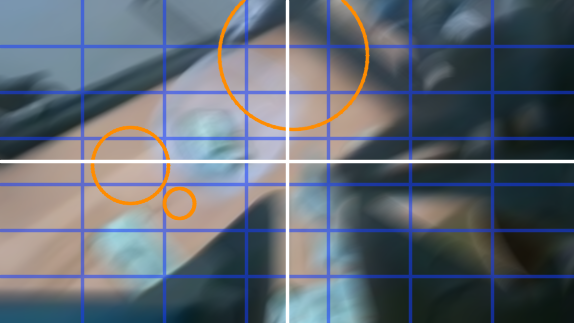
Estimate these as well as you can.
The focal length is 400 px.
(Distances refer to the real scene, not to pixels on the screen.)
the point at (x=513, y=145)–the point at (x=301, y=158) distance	10.2 in
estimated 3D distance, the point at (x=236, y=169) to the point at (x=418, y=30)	12.3 in
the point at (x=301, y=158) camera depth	15.4 in
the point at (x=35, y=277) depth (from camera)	8.9 in
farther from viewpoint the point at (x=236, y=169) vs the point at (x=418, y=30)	The point at (x=418, y=30)
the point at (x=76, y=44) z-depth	52.8 in
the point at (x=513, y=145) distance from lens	5.5 in
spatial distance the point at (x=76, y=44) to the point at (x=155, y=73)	46.6 in
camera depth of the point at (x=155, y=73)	14.7 in
